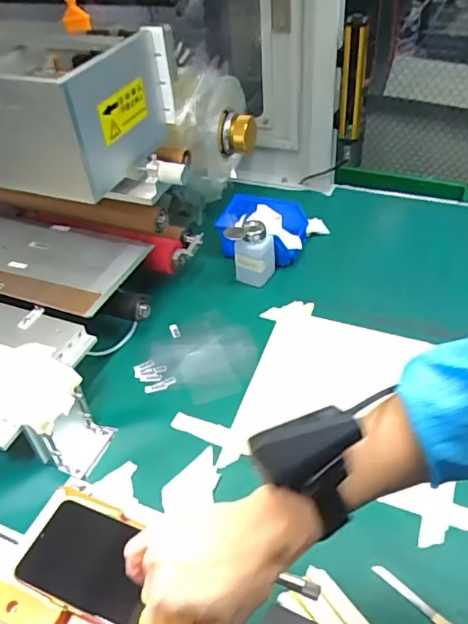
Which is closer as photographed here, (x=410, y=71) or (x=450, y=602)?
(x=450, y=602)

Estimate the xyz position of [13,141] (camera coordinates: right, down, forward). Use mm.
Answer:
(-247, -191, 604)

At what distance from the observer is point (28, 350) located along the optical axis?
2.074 ft

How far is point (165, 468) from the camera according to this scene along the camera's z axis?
634mm

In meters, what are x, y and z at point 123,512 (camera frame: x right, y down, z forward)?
(-0.097, 0.174, 0.460)

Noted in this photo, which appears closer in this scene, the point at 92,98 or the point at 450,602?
the point at 450,602

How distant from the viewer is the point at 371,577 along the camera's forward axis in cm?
52.9

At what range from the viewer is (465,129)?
46.20 inches

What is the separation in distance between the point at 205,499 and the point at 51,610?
223 mm

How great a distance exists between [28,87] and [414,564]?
62.2 centimetres

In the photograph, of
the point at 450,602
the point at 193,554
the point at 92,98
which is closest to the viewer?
the point at 193,554

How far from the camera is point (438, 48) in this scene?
125.5cm

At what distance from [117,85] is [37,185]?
0.498 feet

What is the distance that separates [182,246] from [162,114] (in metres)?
0.207

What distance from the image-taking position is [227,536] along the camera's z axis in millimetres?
336

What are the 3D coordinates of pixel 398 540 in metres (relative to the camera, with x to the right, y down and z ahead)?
(0.172, 0.238, 0.553)

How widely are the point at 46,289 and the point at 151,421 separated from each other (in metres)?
0.219

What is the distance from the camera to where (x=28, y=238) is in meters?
0.770

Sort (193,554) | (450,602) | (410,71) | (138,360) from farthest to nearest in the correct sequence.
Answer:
(410,71) → (138,360) → (450,602) → (193,554)

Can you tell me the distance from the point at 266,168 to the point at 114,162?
0.504m

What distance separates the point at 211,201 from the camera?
955mm

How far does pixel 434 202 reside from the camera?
1007mm

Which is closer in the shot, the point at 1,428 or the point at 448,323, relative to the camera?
the point at 1,428
